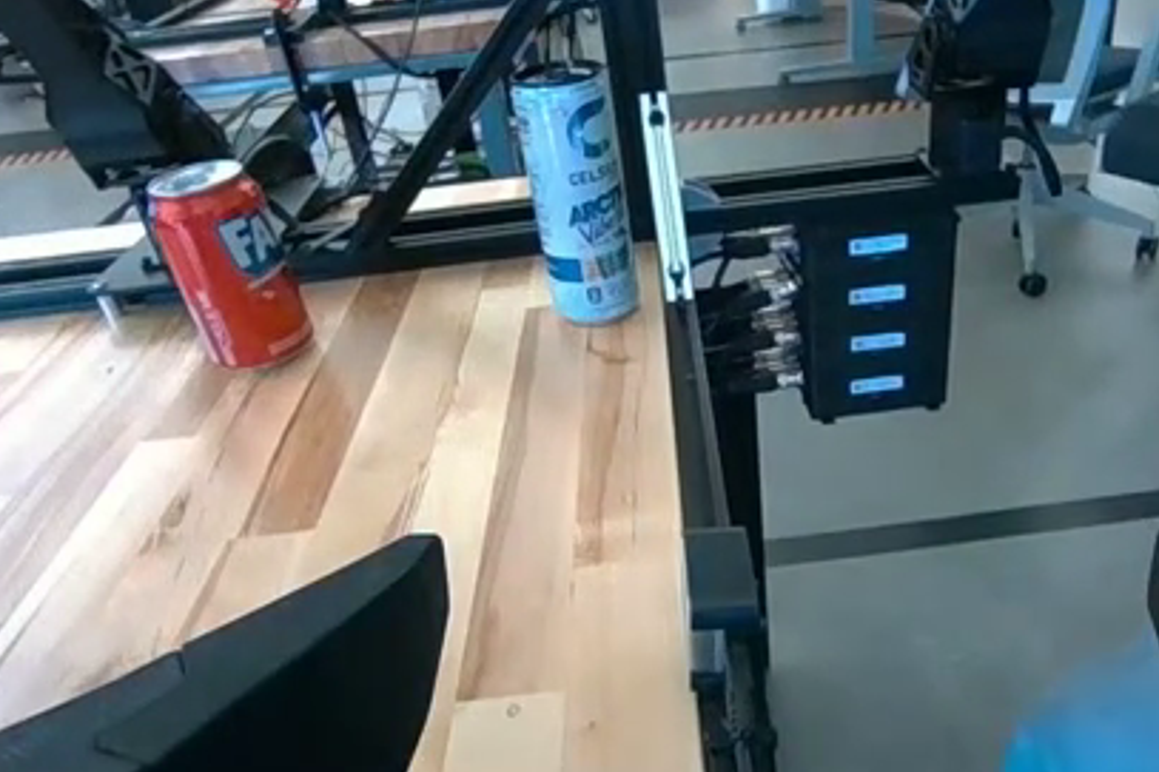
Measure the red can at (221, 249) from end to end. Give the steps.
Physical span ~ 12.9 cm
Edge pixels: (190, 167), (267, 366)
Span in the image = sqrt((267 - 190)**2 + (366 - 167)**2) = 213 px
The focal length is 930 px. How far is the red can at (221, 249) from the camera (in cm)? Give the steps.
Depth = focal length * physical span / span in the image = 930 * 12.9 / 213 = 56.3 cm
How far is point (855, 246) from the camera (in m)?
0.736
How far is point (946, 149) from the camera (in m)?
0.731
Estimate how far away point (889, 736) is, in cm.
134.2
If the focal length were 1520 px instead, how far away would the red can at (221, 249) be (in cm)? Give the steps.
Depth = focal length * physical span / span in the image = 1520 * 12.9 / 213 = 92.1 cm
